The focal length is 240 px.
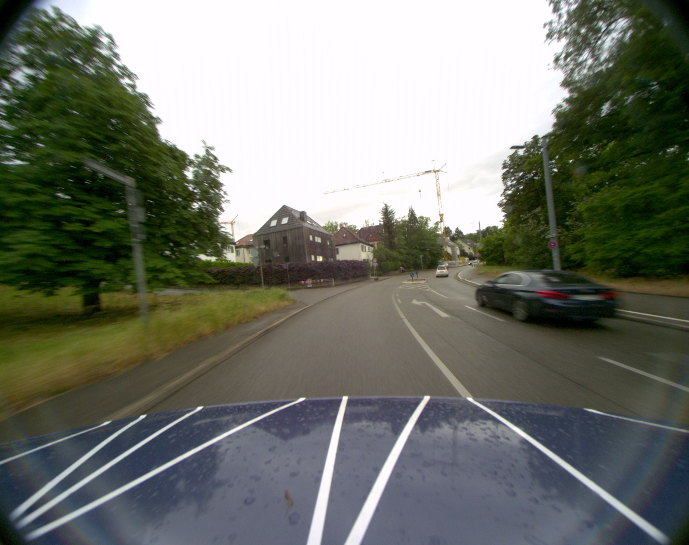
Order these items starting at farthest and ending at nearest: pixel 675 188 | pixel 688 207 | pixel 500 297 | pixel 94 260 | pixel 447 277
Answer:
pixel 447 277 > pixel 675 188 > pixel 688 207 > pixel 94 260 > pixel 500 297

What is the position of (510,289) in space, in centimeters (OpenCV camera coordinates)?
(513, 45, 753)

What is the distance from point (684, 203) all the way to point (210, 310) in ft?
67.9

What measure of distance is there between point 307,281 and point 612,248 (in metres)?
22.0

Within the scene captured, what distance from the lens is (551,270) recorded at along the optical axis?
19637 millimetres

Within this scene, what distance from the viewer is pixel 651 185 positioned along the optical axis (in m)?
13.0

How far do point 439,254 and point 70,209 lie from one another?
69.3 m

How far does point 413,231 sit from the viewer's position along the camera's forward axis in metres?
65.7

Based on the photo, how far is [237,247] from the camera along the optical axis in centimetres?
5602

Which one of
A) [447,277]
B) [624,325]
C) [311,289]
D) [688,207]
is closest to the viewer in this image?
[624,325]

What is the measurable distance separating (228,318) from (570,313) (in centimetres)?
859

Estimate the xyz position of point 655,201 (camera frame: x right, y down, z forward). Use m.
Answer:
(15.10, -3.57, 11.81)

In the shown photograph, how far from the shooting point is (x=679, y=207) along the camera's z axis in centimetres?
1186

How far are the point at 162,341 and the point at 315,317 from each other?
5.02 m

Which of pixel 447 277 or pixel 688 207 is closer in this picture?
pixel 688 207

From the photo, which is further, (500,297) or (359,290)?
(359,290)

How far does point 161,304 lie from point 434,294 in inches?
687

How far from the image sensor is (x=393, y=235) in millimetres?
59704

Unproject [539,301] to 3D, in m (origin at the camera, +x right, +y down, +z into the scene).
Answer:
(4.82, 0.66, 6.03)

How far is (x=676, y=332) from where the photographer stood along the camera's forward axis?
221 inches

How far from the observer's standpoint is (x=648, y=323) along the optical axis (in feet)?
15.1

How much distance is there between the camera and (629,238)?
503 inches

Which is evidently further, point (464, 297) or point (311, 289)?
point (311, 289)
